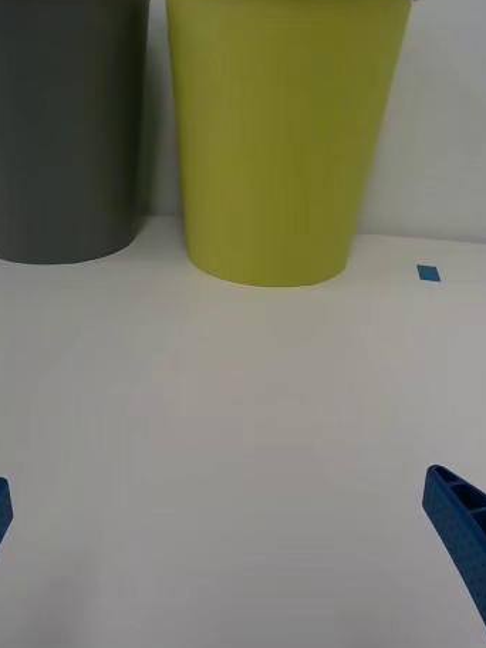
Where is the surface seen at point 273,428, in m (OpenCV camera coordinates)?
(0.017, 0.060, 0.323)

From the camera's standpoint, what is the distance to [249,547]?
24.8 centimetres

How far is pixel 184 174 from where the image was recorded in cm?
49.6

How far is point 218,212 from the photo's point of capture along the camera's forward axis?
478 mm

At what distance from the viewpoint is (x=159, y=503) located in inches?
10.50

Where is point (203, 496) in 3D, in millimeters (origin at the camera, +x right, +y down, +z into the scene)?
(-19, 85, 272)

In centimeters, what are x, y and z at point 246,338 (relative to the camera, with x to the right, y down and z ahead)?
(0.2, 1.1, 41.2)

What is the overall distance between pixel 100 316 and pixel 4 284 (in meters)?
0.105

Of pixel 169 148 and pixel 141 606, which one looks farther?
pixel 169 148

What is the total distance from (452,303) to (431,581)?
29.8 centimetres

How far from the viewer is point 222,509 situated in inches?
10.47

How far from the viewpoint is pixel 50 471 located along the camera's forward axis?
28.0 cm

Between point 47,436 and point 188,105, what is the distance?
0.941 feet

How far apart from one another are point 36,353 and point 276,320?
7.13 inches

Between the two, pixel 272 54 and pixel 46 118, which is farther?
pixel 46 118

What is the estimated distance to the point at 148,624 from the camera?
0.212 metres

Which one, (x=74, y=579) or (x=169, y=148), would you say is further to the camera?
(x=169, y=148)

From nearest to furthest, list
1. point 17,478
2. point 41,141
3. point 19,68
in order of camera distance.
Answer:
1. point 17,478
2. point 19,68
3. point 41,141

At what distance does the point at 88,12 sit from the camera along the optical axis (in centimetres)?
41.7

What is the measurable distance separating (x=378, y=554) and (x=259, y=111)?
316mm

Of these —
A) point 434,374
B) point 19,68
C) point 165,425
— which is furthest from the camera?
point 19,68

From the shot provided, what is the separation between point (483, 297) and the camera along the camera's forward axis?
501mm

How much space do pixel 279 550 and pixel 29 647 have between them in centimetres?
10.8
